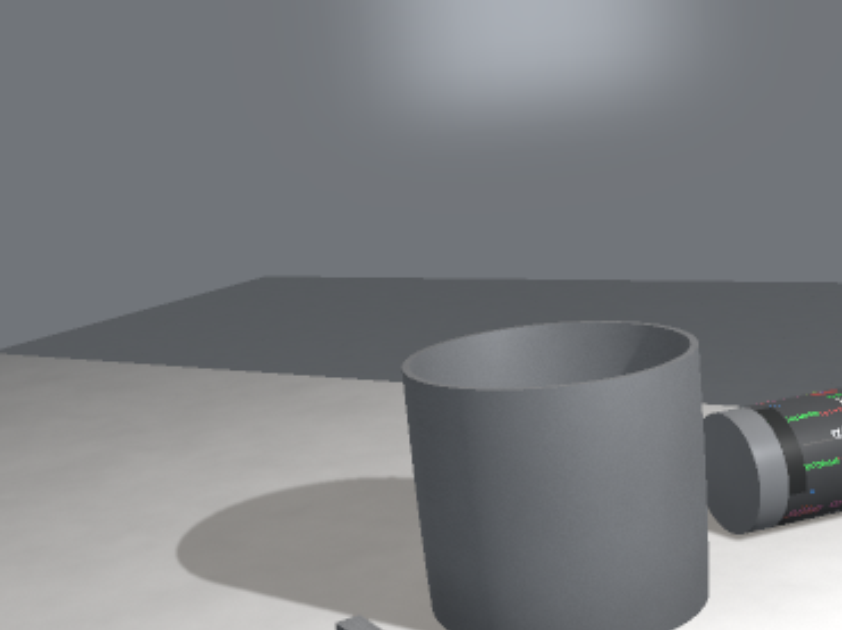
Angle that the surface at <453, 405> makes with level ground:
90 degrees
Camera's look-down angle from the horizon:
10 degrees
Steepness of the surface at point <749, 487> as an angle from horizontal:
90 degrees
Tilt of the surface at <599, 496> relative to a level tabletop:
90 degrees
